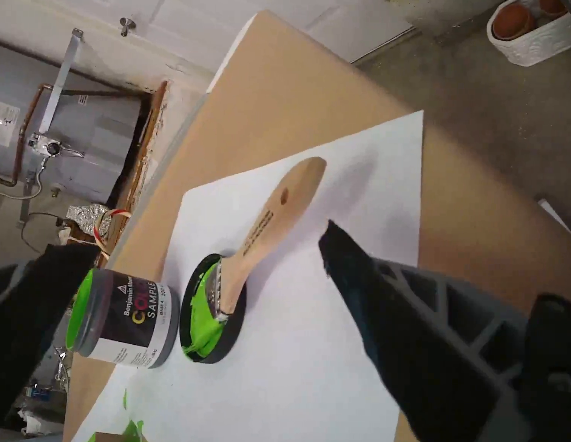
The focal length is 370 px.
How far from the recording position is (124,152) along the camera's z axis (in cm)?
159.3

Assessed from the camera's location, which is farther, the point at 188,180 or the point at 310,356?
the point at 188,180

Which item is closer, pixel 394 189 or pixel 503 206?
pixel 503 206

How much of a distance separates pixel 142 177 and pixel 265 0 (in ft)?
3.002

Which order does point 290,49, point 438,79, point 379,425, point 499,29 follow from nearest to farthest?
point 379,425, point 290,49, point 499,29, point 438,79

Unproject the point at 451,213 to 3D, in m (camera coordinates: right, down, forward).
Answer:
(0.062, -0.002, 0.143)

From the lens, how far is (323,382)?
0.170m

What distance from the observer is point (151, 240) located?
43.5cm

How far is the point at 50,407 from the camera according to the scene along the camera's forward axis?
4.601 ft

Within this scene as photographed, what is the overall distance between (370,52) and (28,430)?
2.012 m

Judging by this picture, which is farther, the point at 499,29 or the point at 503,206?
the point at 499,29

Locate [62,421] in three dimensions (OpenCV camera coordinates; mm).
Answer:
(-858, 844, 1353)

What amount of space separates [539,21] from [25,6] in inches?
70.99

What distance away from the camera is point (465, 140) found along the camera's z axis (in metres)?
1.010

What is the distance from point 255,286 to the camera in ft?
0.760

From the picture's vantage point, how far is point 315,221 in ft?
0.666

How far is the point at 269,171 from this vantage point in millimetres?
255

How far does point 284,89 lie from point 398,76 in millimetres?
1139

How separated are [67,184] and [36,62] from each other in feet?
2.090

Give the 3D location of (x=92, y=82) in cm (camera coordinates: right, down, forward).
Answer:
(-98.9, -71.0, 168.0)

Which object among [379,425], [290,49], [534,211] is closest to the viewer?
[534,211]

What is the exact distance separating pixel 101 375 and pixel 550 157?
96.3 centimetres

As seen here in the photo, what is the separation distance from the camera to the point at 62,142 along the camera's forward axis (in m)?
1.441
